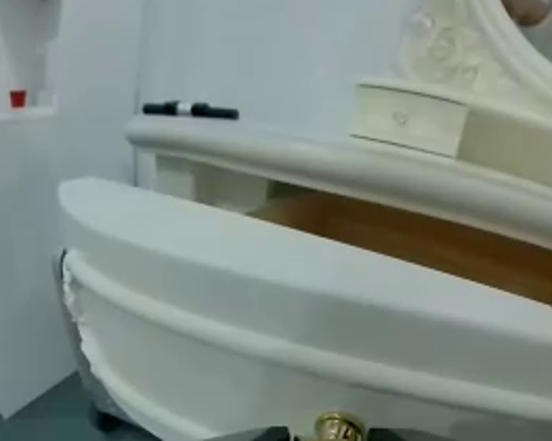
What distance separates the surface at column 227, row 376 from the camera?
The z-distance from the camera to the surface at column 227, row 376 is 10.9 centimeters.

Give me the depth of the surface at column 162, row 82.
The estimated depth of the surface at column 162, row 82 from the camera is 84.7 centimeters.

Please report the distance between the lens and the small white box near column 408, row 118.
Relative to the camera, the small white box near column 408, row 118 sits at a depth of 43.2 centimeters.

What distance separates the surface at column 460, row 429 from the camera?
The surface at column 460, row 429 has a depth from the camera of 8.0 centimeters.

How far into the scene is the surface at column 55, row 208, counting from the camera?
Seen from the camera, the surface at column 55, row 208 lies at a depth of 76.9 centimeters.

